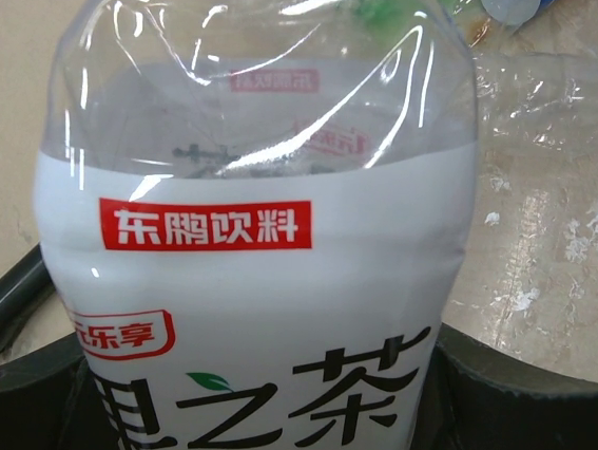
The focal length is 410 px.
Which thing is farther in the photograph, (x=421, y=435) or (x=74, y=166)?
(x=421, y=435)

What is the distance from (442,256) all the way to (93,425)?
76mm

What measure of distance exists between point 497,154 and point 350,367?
0.280m

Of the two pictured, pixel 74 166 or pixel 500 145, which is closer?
pixel 74 166

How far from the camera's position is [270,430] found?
7.0cm

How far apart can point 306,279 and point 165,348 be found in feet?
0.079

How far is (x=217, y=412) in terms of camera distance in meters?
0.067

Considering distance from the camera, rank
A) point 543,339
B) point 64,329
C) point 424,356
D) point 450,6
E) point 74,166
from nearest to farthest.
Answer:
point 74,166 → point 424,356 → point 543,339 → point 450,6 → point 64,329

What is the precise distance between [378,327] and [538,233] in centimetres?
26.8

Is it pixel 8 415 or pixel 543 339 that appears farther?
pixel 543 339

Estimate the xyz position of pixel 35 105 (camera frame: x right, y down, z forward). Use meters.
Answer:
(-0.257, -0.117, 0.396)

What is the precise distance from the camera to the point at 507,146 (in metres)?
0.298

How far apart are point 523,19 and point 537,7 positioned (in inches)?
0.52

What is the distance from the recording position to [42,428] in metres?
0.068

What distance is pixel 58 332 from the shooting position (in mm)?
335

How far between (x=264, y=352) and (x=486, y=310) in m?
0.255

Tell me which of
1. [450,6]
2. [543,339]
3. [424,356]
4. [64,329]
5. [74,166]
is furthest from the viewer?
[64,329]

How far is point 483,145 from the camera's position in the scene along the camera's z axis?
11.82 inches

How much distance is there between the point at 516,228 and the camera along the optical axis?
0.284 metres

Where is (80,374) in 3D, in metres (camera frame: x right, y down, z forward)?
(-0.042, 0.029, 0.079)

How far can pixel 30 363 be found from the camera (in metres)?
0.080

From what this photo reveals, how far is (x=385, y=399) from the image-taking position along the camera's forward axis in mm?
70

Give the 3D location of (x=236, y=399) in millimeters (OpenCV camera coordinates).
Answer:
(-10, 28, 66)
